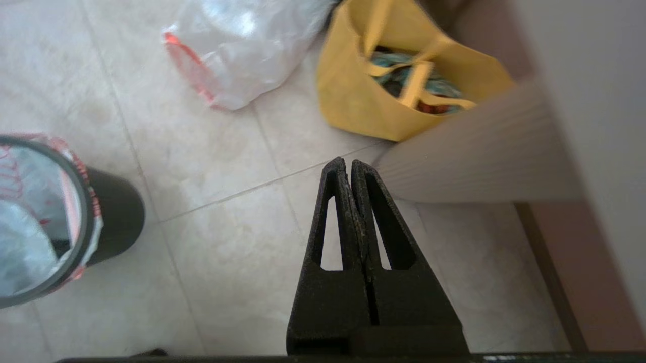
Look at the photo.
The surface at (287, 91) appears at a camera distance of 82.8 centimetres.
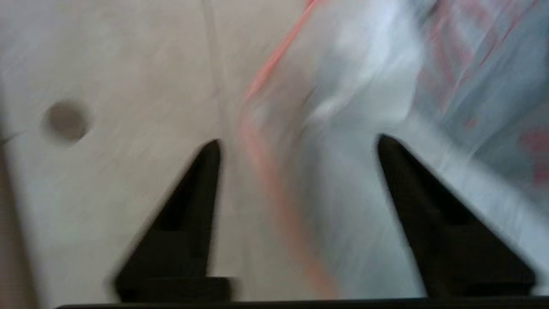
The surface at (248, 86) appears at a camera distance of 43.3 centimetres.
